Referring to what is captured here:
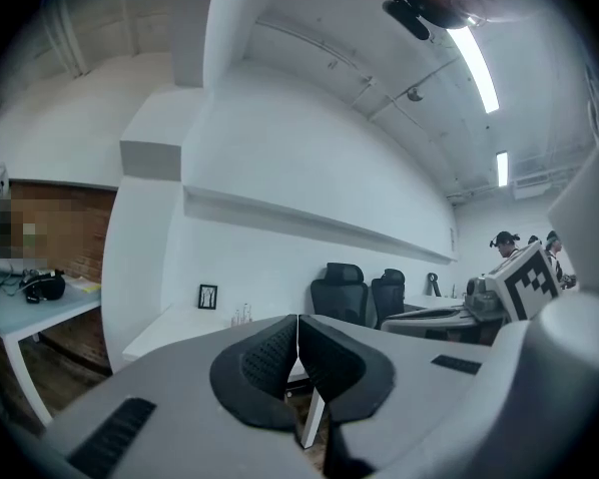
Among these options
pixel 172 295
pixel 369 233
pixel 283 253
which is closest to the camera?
pixel 172 295

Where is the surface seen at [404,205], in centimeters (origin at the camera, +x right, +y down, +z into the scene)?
(130.5, -42.1, 166.0)

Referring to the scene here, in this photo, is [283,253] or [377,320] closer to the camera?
[283,253]

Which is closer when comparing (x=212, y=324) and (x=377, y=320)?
(x=212, y=324)

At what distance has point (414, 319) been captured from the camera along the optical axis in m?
0.139

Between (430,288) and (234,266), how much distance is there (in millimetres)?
3075

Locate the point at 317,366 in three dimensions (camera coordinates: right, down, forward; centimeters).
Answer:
(1.2, 8.2, 8.0)

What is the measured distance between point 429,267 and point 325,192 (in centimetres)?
246.5

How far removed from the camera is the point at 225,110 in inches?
33.61

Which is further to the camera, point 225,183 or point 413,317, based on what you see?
point 225,183

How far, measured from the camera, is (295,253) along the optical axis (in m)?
1.144

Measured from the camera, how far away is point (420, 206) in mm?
1898

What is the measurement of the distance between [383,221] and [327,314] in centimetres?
103.2

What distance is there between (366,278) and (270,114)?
1711mm

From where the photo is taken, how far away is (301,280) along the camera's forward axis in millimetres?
1135

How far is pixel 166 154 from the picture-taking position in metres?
0.570

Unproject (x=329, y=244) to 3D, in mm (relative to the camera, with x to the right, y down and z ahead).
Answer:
(253, 38, 1282)

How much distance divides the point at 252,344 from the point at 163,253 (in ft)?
2.867

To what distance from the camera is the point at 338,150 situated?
126.5 centimetres

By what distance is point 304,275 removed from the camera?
3.777ft

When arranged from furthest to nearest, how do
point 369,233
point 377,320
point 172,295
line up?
1. point 369,233
2. point 377,320
3. point 172,295

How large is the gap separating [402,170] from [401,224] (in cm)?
85.8

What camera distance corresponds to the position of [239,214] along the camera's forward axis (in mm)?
997
